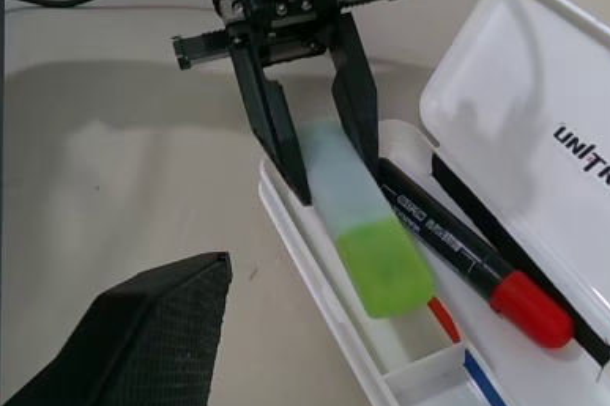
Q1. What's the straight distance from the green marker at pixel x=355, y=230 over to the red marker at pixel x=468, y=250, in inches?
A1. 2.2 inches

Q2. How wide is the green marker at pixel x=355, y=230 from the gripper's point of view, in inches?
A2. 1.0 inches

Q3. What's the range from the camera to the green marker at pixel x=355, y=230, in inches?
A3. 9.3 inches

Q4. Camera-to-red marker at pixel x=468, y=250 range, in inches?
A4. 10.5 inches

